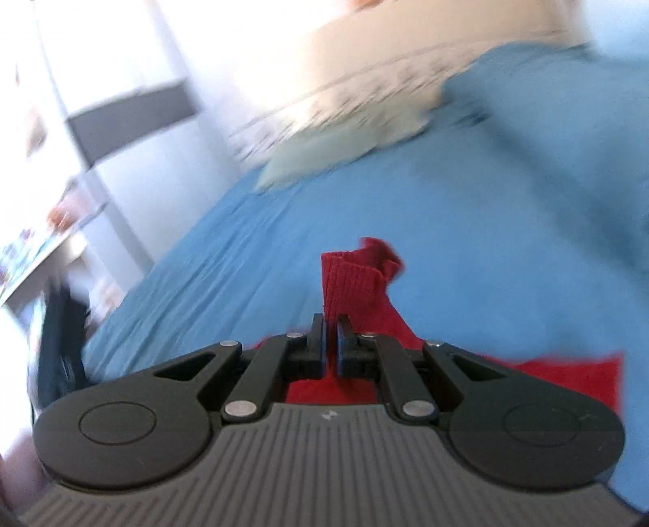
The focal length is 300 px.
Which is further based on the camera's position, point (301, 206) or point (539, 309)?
point (301, 206)

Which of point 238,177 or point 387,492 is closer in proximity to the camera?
point 387,492

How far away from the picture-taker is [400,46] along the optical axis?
105.2 cm

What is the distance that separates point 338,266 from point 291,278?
409 millimetres

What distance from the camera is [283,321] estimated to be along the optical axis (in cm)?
44.0

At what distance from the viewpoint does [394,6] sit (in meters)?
0.955

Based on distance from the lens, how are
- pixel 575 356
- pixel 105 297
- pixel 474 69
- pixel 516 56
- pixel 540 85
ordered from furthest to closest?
pixel 105 297
pixel 474 69
pixel 516 56
pixel 540 85
pixel 575 356

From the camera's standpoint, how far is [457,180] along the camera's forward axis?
0.572 m

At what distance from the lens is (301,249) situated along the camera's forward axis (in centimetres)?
61.5

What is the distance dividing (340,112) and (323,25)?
460 millimetres

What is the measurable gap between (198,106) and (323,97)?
30.91 inches

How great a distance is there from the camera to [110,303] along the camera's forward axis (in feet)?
2.997

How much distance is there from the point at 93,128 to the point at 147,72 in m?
0.571

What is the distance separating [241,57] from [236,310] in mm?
1414

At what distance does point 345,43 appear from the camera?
1.110m

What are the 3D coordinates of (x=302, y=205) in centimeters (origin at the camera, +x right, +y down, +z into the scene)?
(-7.1, -15.2, 85.0)

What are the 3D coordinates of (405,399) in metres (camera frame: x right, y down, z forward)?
(0.017, 0.031, 0.060)

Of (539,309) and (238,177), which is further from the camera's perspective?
(238,177)

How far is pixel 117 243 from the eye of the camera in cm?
99.7

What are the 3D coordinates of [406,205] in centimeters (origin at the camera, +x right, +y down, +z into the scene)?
(15.6, -10.7, 57.8)

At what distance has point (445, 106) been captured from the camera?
991 millimetres

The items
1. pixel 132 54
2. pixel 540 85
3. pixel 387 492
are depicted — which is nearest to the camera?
pixel 387 492

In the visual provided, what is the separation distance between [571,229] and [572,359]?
203 millimetres
